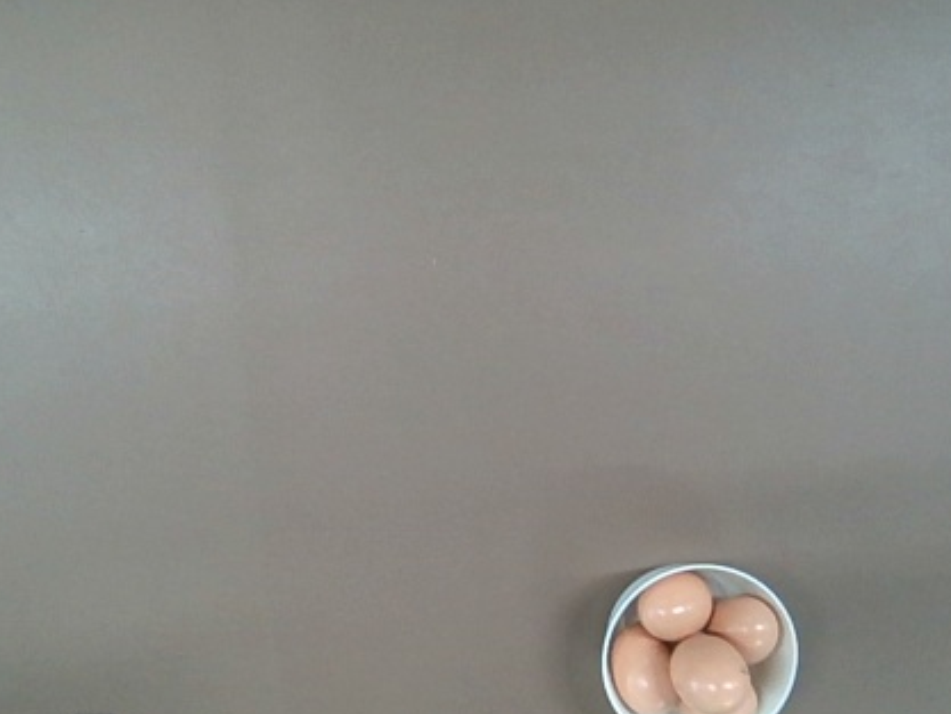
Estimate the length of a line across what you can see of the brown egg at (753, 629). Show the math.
Actual size ~ 4.0 cm
Opposite edges: (719, 603), (775, 646)
Size in the image = sqrt((775 - 719)**2 + (646 - 603)**2) = 71 px
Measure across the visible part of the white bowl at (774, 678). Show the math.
Actual size ~ 11.5 cm
Opposite edges: (607, 624), (791, 685)
Size in the image = sqrt((791 - 607)**2 + (685 - 624)**2) = 194 px
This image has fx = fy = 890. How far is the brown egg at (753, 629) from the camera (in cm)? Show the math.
Depth = focal length * actual size / size in the image = 890 * 4.0 / 71 = 50.1 cm
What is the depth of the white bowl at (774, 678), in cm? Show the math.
Depth = focal length * actual size / size in the image = 890 * 11.5 / 194 = 52.8 cm
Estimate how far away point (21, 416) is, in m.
0.556
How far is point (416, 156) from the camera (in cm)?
54.0
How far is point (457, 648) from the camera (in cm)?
57.4
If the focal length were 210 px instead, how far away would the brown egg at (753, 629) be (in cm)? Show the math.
Depth = focal length * actual size / size in the image = 210 * 4.0 / 71 = 11.8 cm
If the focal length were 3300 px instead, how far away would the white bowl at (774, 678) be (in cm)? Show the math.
Depth = focal length * actual size / size in the image = 3300 * 11.5 / 194 = 195.6 cm
